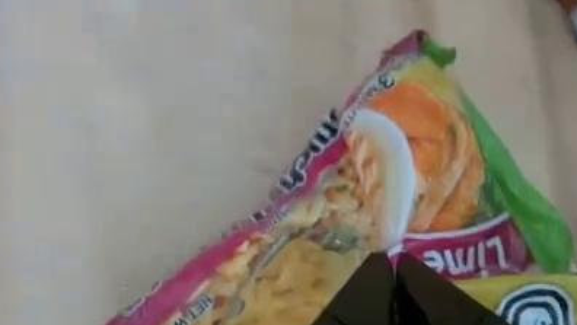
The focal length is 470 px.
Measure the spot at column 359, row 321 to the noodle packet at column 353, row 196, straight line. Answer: 5.4 cm
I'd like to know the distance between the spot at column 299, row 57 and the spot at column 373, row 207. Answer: 6.7 cm
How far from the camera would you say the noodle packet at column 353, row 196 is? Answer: 12.1 cm
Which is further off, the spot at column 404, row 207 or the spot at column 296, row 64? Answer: The spot at column 296, row 64
